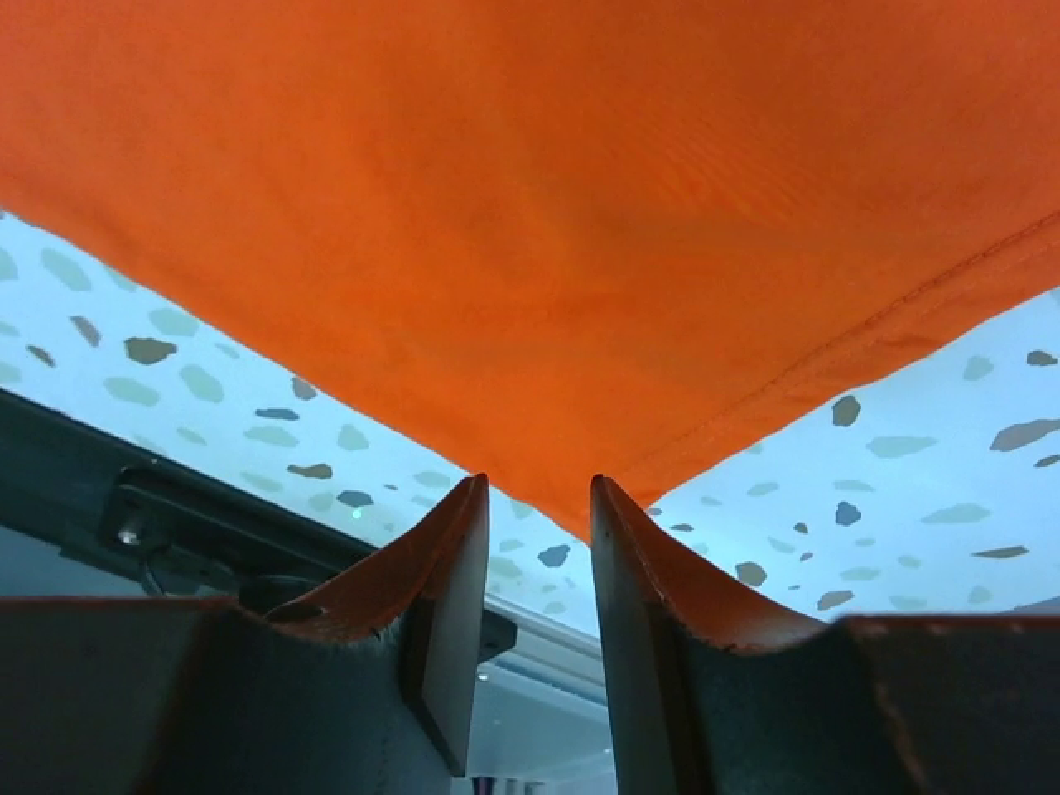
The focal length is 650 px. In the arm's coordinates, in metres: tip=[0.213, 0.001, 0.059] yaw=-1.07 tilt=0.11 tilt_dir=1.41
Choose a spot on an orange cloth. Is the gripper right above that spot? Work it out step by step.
Orange cloth: at (580, 239)
Where the gripper would land: (555, 325)
Error right in the image ≈ 0.006 m
Error up in the image ≈ 0.030 m
Image right, in the arm's axes = (cos(yaw), sin(yaw)) = (cos(-1.07), sin(-1.07)) = (0.480, -0.877)
Image up, in the arm's axes = (-sin(yaw), cos(yaw)) = (0.877, 0.480)
Move = error right · image right + error up · image up = 0.006 · (0.480, -0.877) + 0.030 · (0.877, 0.480) = (0.029, 0.009) m
Target = tip + move = (0.213, 0.001) + (0.029, 0.009) = (0.242, 0.010) m
Distance to move = √(0.029² + 0.009²) = 0.030 m
Lined up (within 0.02 m)? 0.030 ≥ 0.02, so no
